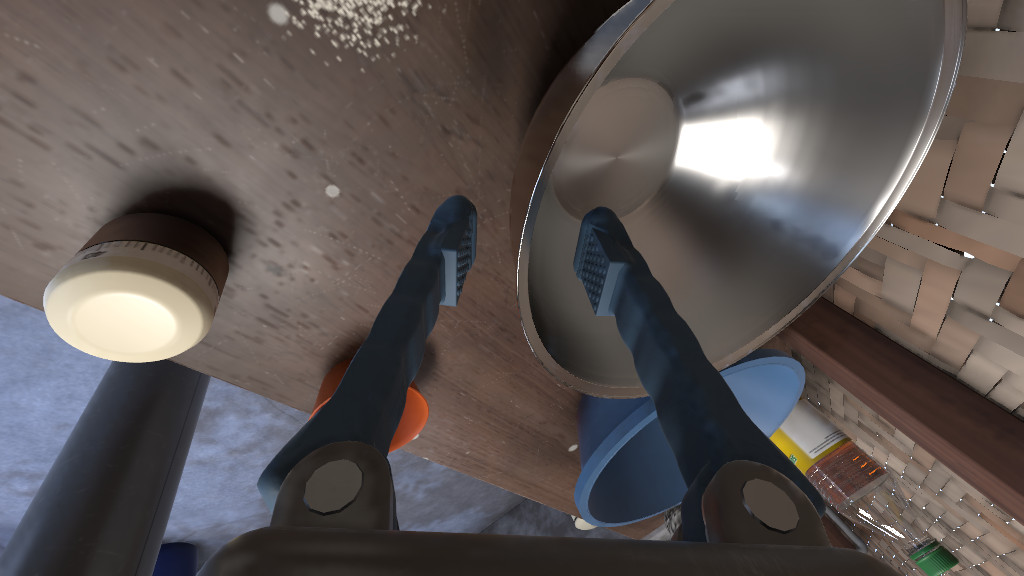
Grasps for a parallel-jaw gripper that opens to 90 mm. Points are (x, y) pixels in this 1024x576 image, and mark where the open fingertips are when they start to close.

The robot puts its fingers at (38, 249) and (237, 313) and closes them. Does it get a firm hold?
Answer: Yes

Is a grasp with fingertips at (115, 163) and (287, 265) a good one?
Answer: No

